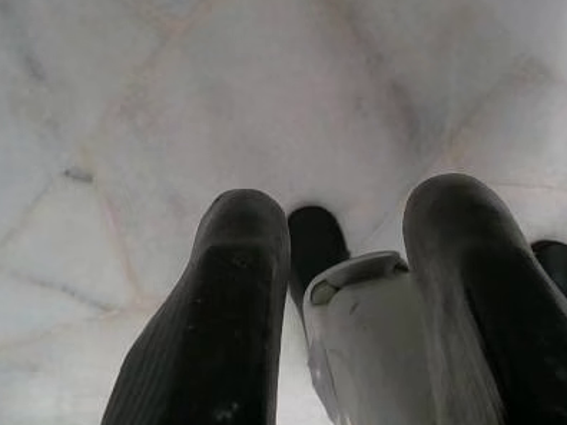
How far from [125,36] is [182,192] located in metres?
0.18

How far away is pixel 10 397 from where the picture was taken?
26.37 inches

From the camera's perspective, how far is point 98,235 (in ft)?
2.15

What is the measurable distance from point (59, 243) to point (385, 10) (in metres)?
0.45

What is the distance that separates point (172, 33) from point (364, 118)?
23.1cm

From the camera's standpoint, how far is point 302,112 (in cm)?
63.9

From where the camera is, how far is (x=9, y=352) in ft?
2.19

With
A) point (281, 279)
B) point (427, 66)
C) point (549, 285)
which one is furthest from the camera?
point (427, 66)

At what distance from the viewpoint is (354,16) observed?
2.080 ft

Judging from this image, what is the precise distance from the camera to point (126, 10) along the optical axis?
0.64m

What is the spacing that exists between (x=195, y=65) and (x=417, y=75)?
246 millimetres

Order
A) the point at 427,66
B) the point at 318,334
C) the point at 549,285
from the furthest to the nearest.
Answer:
1. the point at 427,66
2. the point at 318,334
3. the point at 549,285

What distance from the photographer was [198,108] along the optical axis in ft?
2.11

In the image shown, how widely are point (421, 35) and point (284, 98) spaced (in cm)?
16.9

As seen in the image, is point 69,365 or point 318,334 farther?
point 69,365

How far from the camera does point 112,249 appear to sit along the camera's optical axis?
0.65 meters

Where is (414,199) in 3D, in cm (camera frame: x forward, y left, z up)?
(10.2, -2.3, 0.2)

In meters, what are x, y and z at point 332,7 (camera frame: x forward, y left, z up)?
(0.634, -0.055, 0.227)

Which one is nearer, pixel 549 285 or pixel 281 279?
pixel 549 285

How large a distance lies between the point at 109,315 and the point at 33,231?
12.6cm

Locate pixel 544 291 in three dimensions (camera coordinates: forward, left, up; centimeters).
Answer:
(7.2, -3.3, -1.0)

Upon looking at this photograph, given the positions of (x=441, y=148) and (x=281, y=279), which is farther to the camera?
(x=441, y=148)

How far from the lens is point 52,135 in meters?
0.65
